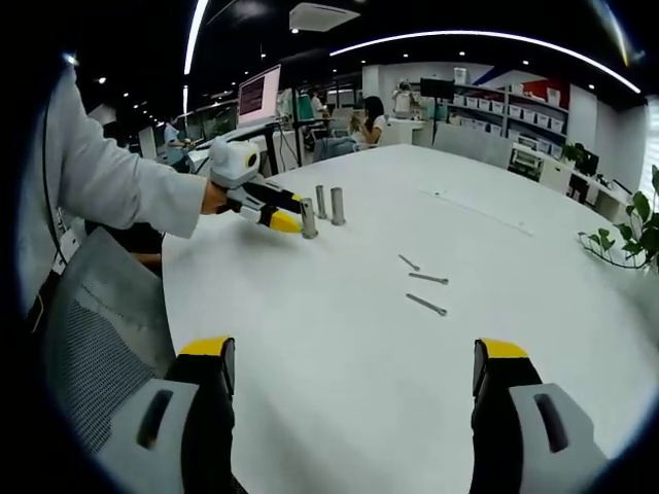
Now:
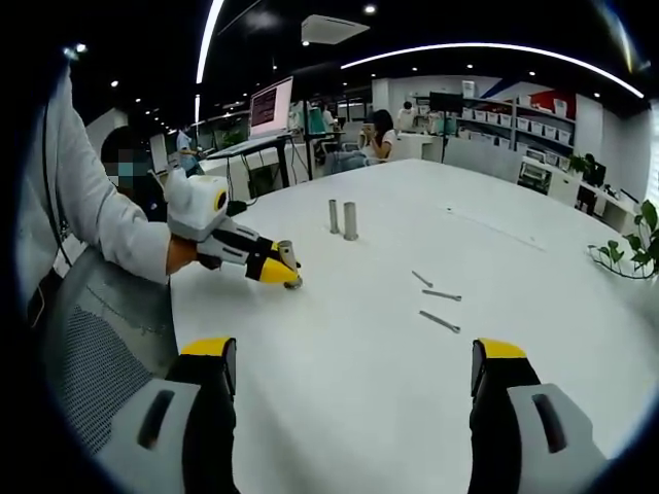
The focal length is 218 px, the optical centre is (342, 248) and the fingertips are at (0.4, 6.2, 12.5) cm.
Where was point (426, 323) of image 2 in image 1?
[413, 307]
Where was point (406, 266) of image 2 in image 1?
[393, 249]
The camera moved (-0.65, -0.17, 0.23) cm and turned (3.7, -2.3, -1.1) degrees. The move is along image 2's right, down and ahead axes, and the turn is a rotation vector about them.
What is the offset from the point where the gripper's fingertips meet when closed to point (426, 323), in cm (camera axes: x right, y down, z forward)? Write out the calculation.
Match in image 1: (413, 307)
Lens distortion: small
Without the rotation = (413, 307) rotated by (-3.7, 2.3, 1.1) degrees = (423, 325)
Parallax in x = 423 - 426 = -3 px, too small to triangulate
Depth: about 21.8 cm
Right of the camera: about 9.3 cm
Down from the camera: about 8.3 cm
Offset = (right, down, depth) - fingertips = (9.3, 8.3, 21.8) - (0.4, 6.2, 12.5) = (8.9, 2.1, 9.3) cm
Between the fingers? no
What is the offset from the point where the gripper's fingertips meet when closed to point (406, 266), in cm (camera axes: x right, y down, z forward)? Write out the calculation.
Match in image 1: (393, 249)
Lens distortion: small
Without the rotation = (393, 249) rotated by (-3.7, 2.3, 1.1) degrees = (402, 264)
Parallax in x = 402 - 406 = -4 px, too small to triangulate
Depth: about 30.9 cm
Right of the camera: about 9.4 cm
Down from the camera: about 2.5 cm
Offset = (right, down, depth) - fingertips = (9.4, 2.5, 30.9) - (0.4, 6.2, 12.5) = (9.0, -3.7, 18.4) cm
Between the fingers? no
